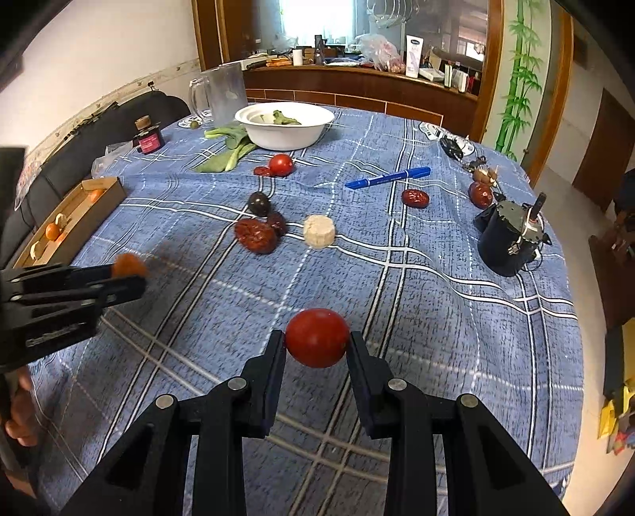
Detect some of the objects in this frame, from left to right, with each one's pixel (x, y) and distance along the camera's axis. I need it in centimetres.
1. small dark glass jar: [150, 137]; 38.6 cm
2. clear plastic pitcher: [217, 95]; 34.7 cm
3. green leafy vegetable: [217, 163]; 31.9 cm
4. green leafy vegetable: [232, 142]; 35.9 cm
5. green leafy vegetable: [237, 133]; 35.2 cm
6. white bowl: [257, 119]; 33.8 cm
7. dried red date: [258, 237]; 19.8 cm
8. dried red date: [275, 219]; 22.0 cm
9. green leafy vegetable: [279, 118]; 34.4 cm
10. beige round slice: [319, 232]; 20.5 cm
11. dried red date: [412, 198]; 24.0 cm
12. blue pen: [425, 171]; 29.0 cm
13. dried red date: [480, 194]; 24.2 cm

